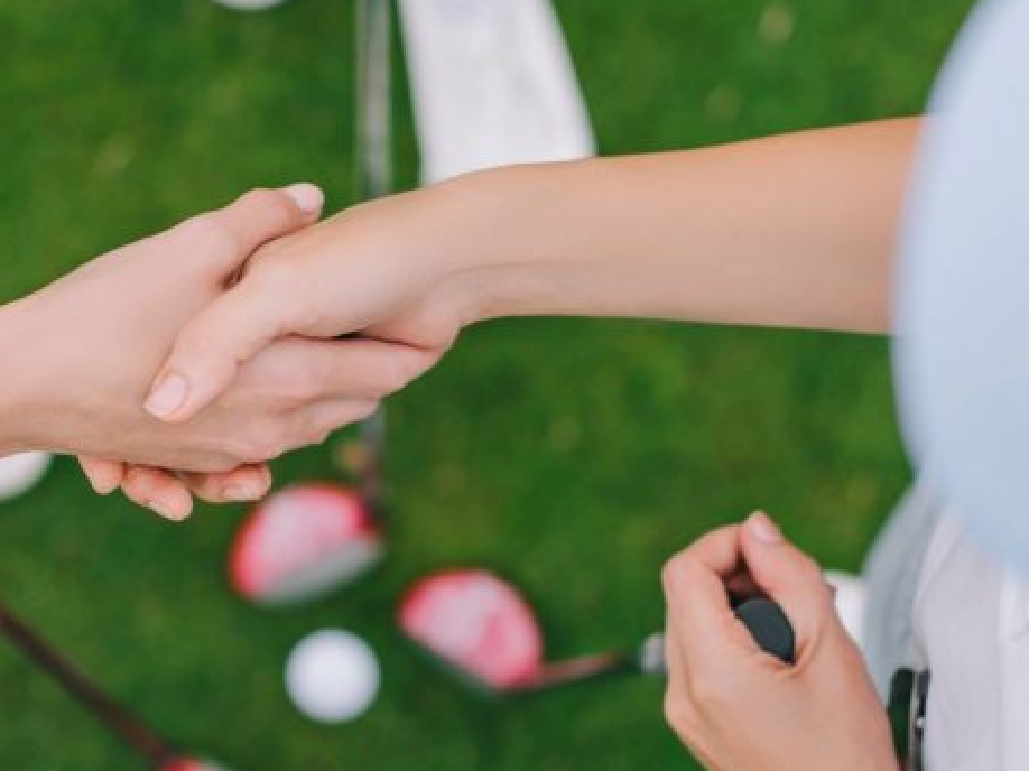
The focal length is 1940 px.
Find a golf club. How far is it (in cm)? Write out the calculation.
Location: (512, 635)
Edge pixels: (397, 624), (792, 648)
Size in pixels = √((792 - 397)² + (648 - 624)²) = 396 px
Physical size ≈ 20.2 cm
Depth = focal length × physical size / size in pixels = 1940 × 20.2 / 396 = 99.0 cm
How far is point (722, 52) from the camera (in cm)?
108.1
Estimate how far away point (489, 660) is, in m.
0.99
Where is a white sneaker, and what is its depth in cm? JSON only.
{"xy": [483, 50], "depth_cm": 105.4}
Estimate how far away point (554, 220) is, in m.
0.68
